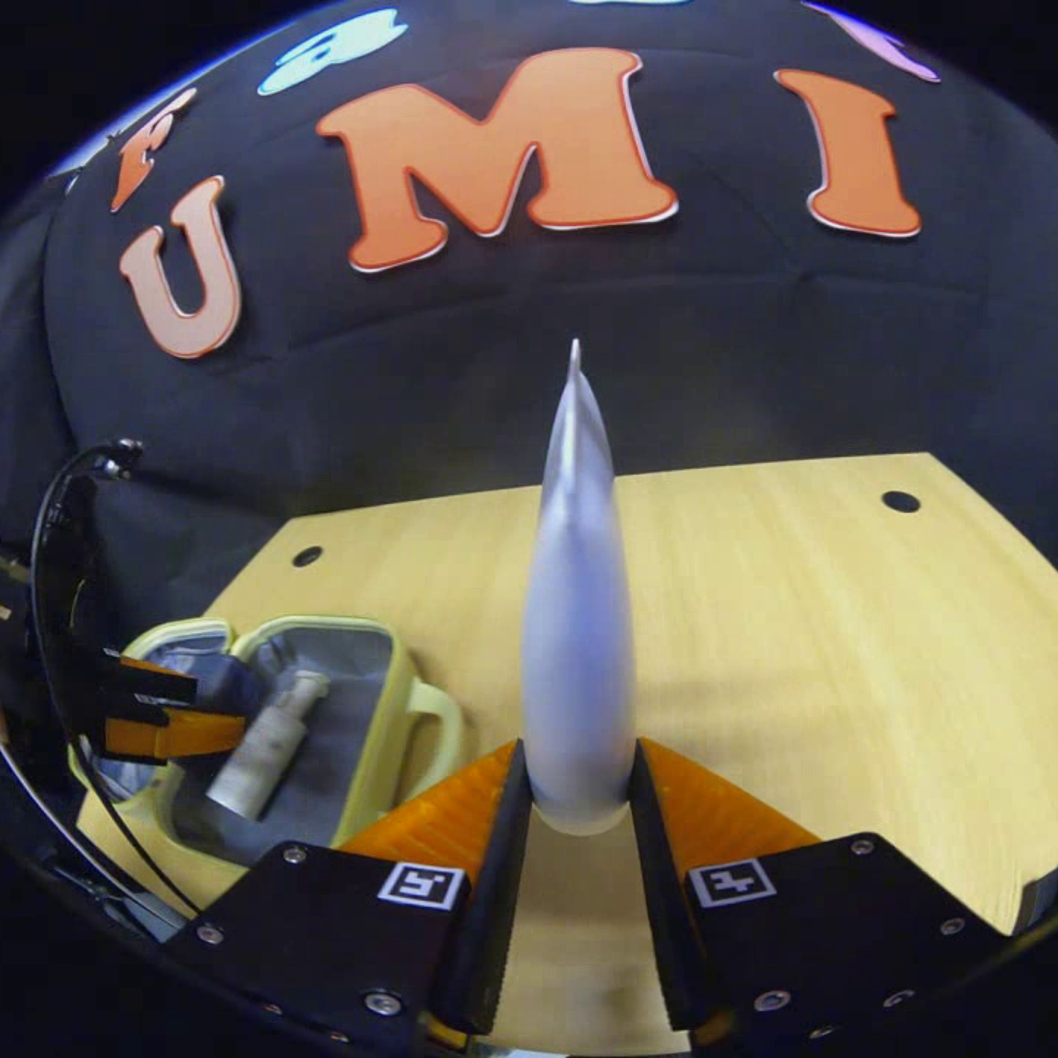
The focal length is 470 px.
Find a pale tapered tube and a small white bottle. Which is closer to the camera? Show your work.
Pale tapered tube: at (575, 634), depth: about 10.8 cm
Small white bottle: at (268, 747), depth: about 30.9 cm
Depths: 10.8 < 30.9
Answer: pale tapered tube
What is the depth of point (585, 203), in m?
0.354
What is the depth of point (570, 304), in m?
0.447
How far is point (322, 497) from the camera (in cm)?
66.4
